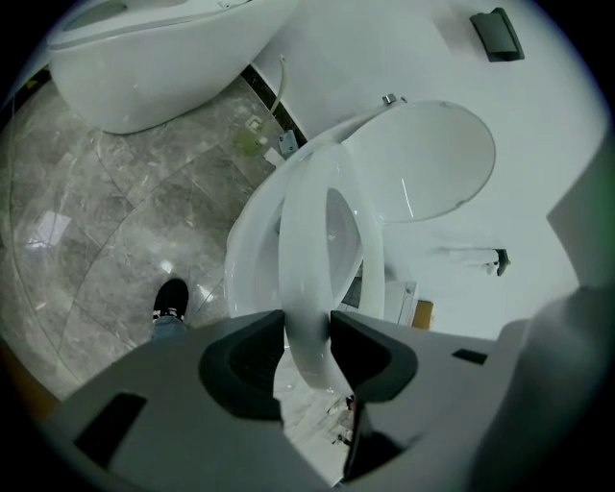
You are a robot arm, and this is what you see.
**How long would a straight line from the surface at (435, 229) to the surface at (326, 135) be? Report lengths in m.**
0.838 m

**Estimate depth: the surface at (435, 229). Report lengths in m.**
0.695 m

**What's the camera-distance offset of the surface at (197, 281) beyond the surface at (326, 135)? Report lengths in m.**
0.124 m

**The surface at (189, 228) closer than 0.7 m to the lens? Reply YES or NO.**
YES

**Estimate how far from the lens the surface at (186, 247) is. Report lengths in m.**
0.438 m

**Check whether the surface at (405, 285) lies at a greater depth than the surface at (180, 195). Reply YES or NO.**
YES

